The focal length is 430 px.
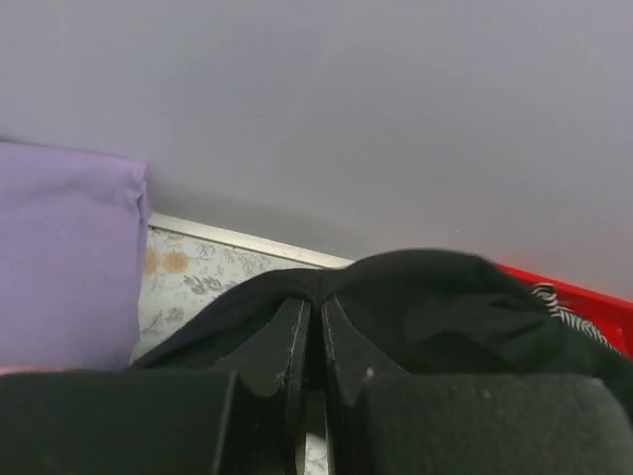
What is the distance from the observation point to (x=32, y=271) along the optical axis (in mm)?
407

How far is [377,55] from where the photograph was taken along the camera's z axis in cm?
32.8

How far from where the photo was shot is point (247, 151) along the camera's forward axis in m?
0.440

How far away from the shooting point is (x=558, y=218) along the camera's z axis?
531 mm

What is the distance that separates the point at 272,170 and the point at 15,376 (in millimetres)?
441

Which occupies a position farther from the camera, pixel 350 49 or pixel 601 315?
pixel 601 315

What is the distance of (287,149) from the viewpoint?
1.424 feet

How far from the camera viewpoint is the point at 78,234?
1.420ft

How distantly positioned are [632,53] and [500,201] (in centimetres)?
20.9

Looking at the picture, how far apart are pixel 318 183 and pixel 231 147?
0.106 metres

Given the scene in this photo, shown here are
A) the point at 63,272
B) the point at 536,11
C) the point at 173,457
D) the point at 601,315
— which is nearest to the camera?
the point at 173,457

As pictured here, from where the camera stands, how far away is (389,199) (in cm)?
50.9

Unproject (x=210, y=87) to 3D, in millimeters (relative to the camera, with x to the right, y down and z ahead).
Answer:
(-90, -127, 365)

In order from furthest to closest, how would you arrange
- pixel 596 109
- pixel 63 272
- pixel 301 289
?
1. pixel 63 272
2. pixel 596 109
3. pixel 301 289

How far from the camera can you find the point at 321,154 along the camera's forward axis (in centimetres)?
43.9

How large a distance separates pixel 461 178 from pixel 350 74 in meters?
0.188

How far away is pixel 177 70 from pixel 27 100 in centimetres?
15.4

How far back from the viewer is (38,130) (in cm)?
42.3

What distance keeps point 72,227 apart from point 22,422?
1.514ft

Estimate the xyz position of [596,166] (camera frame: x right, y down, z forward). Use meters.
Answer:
(0.288, -0.073, 0.436)

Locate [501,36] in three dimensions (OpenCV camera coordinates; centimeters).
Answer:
(13.4, -14.5, 30.9)

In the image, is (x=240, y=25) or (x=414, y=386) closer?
(x=414, y=386)

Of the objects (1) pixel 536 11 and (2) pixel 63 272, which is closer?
(1) pixel 536 11
